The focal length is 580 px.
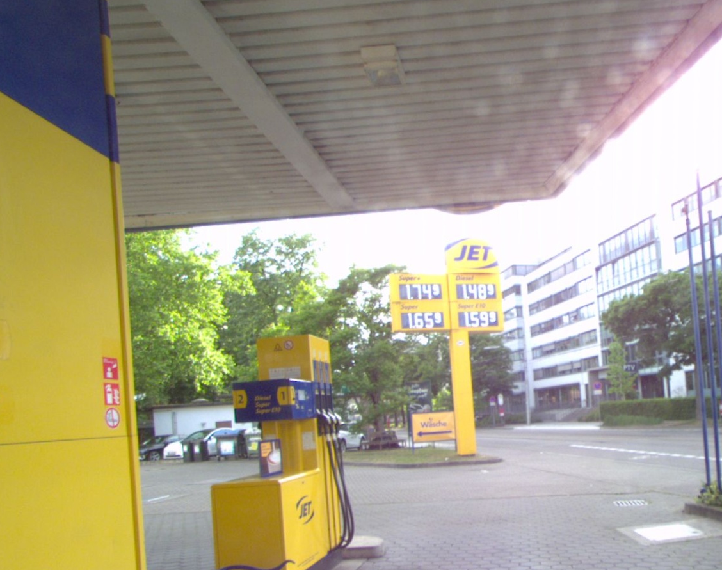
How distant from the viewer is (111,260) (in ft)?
11.0

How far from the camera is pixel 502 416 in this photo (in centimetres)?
7148

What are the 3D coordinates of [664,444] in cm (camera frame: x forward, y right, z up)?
(2032, 1189, -605)

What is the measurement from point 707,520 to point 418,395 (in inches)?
809

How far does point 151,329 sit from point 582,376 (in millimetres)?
47600

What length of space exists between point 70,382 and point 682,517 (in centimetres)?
807

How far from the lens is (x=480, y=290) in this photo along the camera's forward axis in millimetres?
21114

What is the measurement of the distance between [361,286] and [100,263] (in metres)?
24.0

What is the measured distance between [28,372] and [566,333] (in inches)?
2876

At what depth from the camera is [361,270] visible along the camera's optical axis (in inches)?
1099

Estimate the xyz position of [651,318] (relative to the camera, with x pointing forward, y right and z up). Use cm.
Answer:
(3629, 1946, -180)

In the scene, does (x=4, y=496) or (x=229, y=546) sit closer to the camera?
(x=4, y=496)

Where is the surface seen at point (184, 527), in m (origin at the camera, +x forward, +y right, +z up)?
(10.91, -3.06, -4.35)

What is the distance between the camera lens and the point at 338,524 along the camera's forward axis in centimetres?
565

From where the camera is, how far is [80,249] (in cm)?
306

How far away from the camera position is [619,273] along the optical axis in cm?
5789

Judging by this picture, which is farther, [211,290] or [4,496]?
[211,290]

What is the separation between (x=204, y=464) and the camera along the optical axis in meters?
28.0

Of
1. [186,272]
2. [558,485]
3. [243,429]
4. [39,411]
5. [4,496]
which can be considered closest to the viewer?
[4,496]

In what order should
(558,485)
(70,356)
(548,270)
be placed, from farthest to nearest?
(548,270) → (558,485) → (70,356)

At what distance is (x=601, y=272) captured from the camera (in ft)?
200

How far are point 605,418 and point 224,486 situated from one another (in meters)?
39.0

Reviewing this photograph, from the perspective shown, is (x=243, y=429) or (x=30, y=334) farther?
(x=243, y=429)
